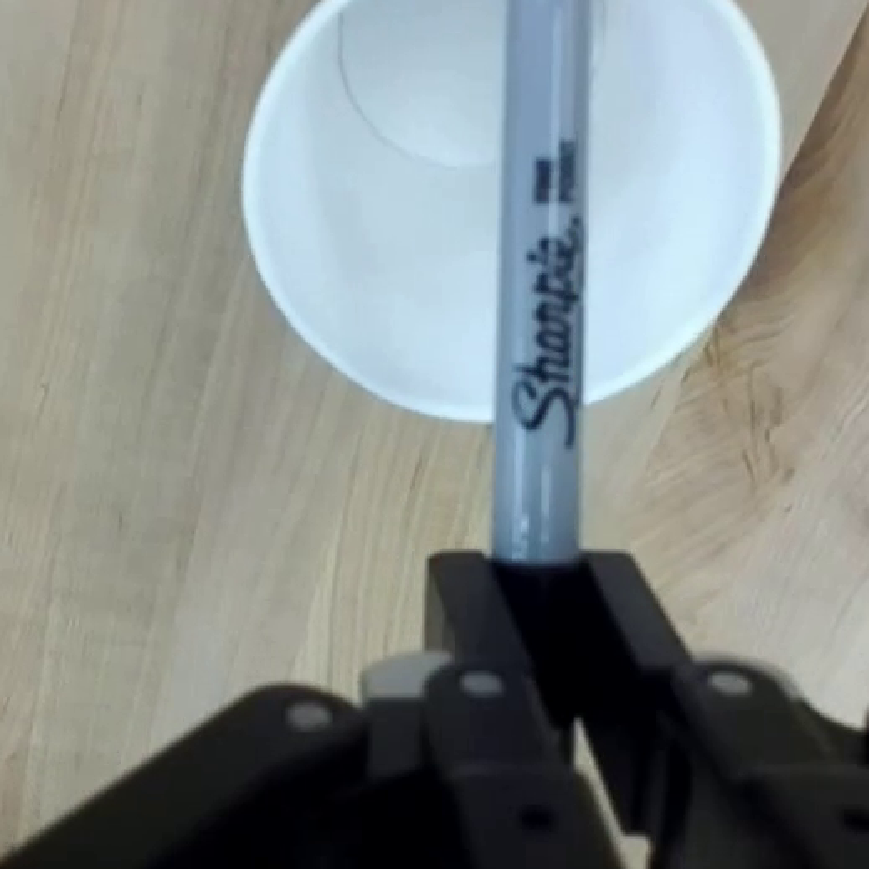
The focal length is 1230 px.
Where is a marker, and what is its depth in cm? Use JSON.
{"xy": [528, 369], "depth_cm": 16.0}
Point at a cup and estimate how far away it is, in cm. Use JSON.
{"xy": [355, 305], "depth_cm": 23.8}
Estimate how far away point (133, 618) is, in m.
0.412
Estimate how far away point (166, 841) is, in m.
0.101
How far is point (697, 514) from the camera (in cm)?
37.7
